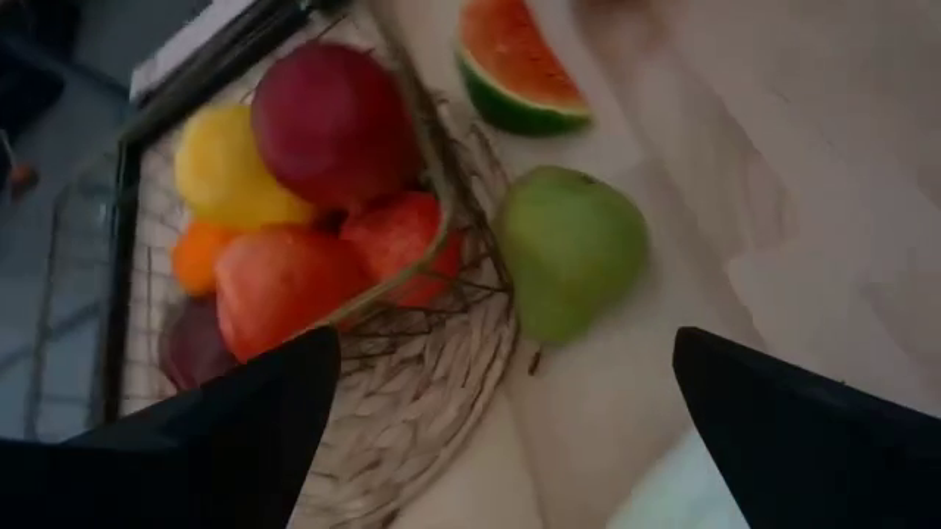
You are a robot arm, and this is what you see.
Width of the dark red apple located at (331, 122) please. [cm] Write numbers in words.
Seven centimetres
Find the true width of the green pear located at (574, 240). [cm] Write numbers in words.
Seven centimetres
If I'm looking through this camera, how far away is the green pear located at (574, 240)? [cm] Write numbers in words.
Twenty-four centimetres
